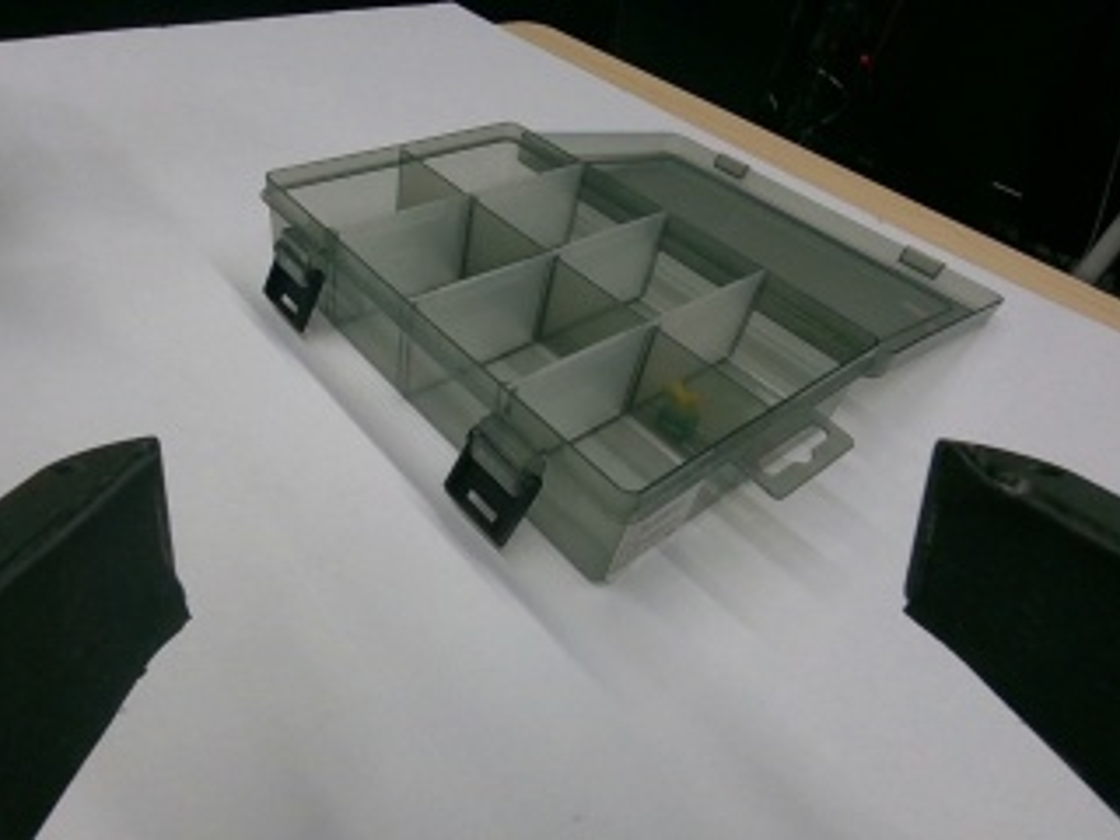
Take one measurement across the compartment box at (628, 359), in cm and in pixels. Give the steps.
Physical span ≈ 21.8 cm
Opposite edges: (266, 182), (835, 461)
Span in pixels = √((835 − 266)² + (461 − 182)²) = 634 px
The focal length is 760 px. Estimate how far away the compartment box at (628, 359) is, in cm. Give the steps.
Distance = focal length × physical span / span in pixels = 760 × 21.8 / 634 = 26.1 cm
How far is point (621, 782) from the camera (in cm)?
18.1
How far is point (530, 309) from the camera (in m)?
0.282
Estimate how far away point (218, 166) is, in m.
0.380
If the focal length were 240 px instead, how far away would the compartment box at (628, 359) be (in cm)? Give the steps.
Distance = focal length × physical span / span in pixels = 240 × 21.8 / 634 = 8.3 cm
